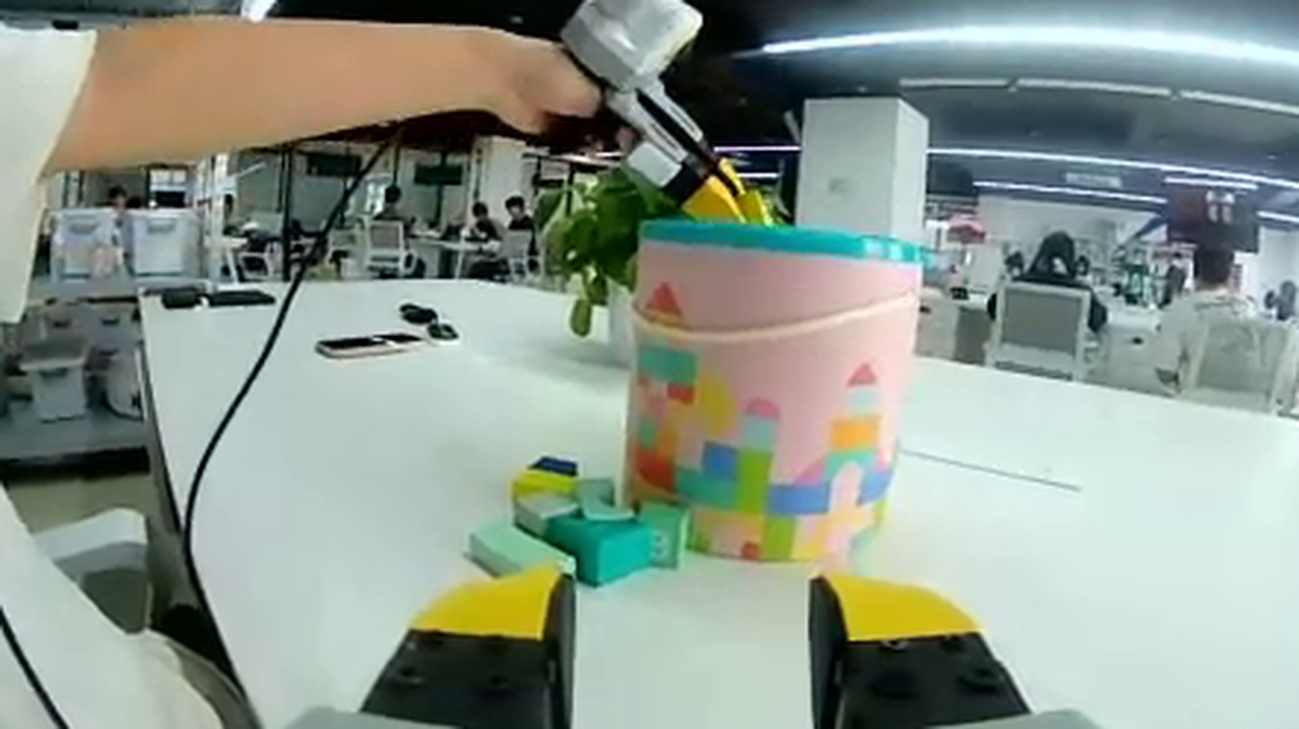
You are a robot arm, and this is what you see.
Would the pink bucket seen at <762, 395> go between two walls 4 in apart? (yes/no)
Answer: No
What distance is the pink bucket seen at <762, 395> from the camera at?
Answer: The camera is 344 mm from the pink bucket seen at <762, 395>.
